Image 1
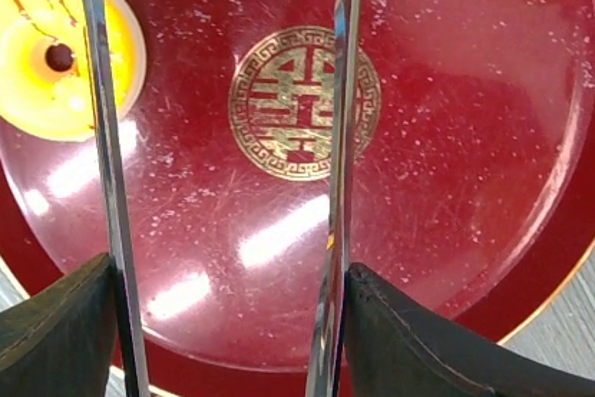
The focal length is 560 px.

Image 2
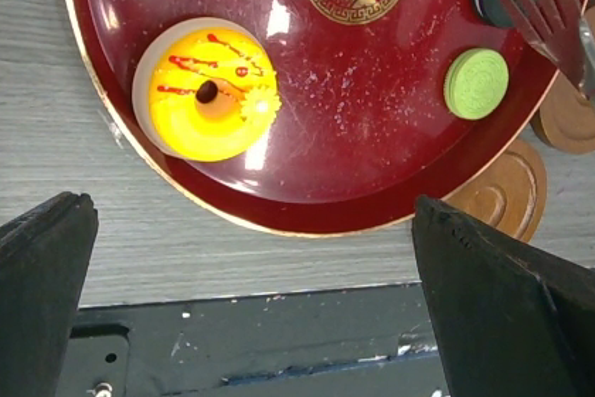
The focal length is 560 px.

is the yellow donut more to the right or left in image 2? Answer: Left
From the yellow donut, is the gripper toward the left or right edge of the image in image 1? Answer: Right
